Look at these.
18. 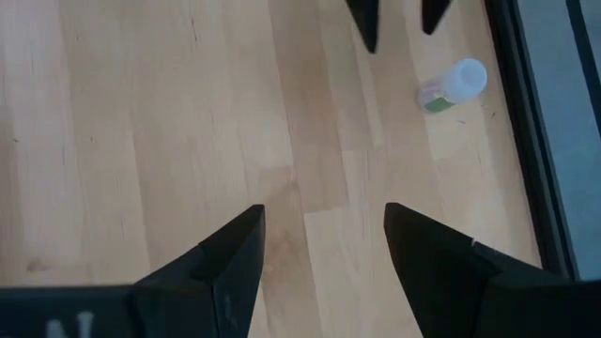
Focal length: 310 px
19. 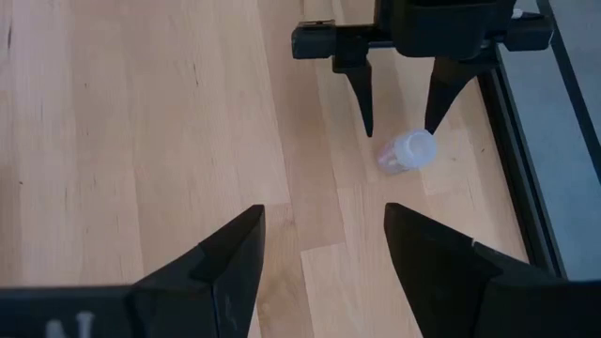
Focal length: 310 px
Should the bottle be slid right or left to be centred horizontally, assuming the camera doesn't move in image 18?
left
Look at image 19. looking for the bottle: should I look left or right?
right
